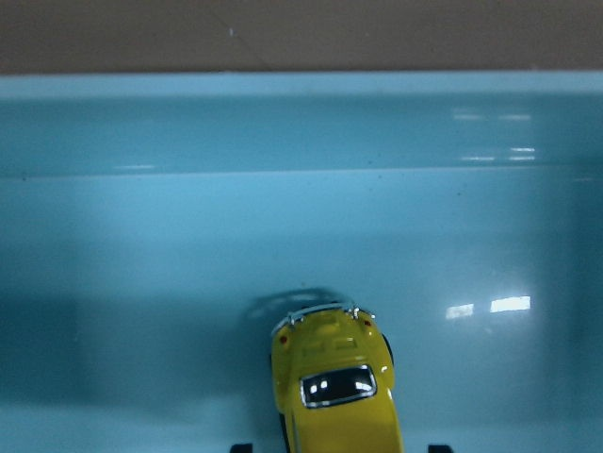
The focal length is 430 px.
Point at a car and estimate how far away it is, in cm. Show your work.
Location: (332, 360)
Edges: (274, 388), (392, 374)
Span in pixels = sqrt((392 - 274)**2 + (388 - 374)**2) = 119 px
True span ~ 4.2 cm
Depth = focal length * true span / span in pixels = 430 * 4.2 / 119 = 15.2 cm
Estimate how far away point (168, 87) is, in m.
0.08
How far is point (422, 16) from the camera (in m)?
0.18
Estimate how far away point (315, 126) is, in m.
0.11
